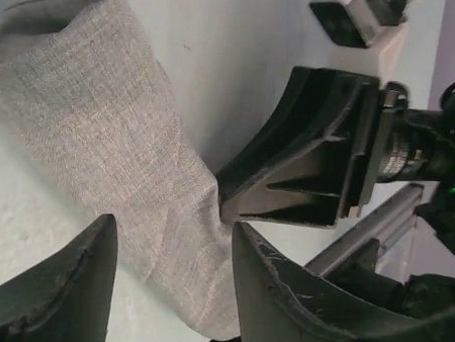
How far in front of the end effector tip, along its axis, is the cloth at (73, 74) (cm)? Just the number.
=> 6.3
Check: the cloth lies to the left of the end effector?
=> yes
